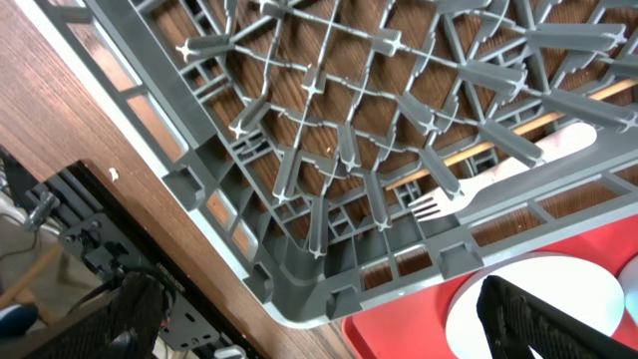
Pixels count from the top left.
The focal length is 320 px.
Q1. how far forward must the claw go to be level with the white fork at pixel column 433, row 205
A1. Along where the gripper points, the separation between its tips and the white fork at pixel column 433, row 205 is 167 mm.

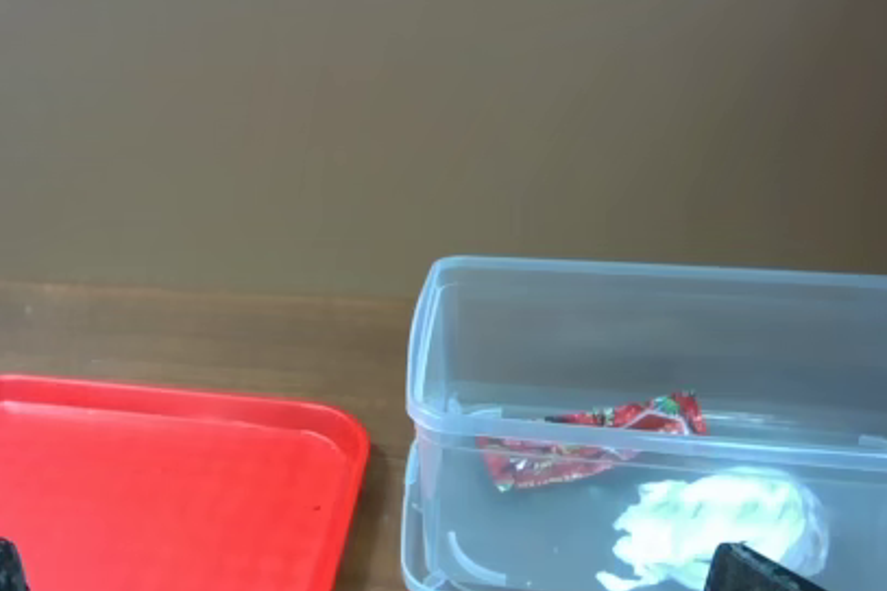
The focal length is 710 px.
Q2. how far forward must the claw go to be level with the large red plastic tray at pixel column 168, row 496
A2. Along where the gripper points, the separation between its tips and the large red plastic tray at pixel column 168, row 496 is 245 mm.

